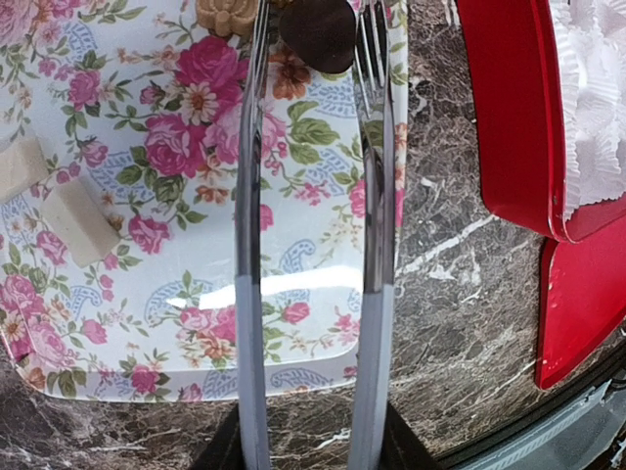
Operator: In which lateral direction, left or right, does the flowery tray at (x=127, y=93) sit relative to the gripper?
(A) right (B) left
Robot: (B)
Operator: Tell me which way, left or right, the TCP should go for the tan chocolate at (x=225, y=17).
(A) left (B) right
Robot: (A)
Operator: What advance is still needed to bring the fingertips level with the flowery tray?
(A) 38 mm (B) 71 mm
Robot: (B)
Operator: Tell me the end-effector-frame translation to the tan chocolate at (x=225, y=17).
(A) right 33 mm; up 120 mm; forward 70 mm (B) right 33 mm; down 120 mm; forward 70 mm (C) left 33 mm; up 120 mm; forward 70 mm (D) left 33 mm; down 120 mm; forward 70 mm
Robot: (C)
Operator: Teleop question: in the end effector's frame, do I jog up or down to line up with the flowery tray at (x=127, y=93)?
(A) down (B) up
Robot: (B)
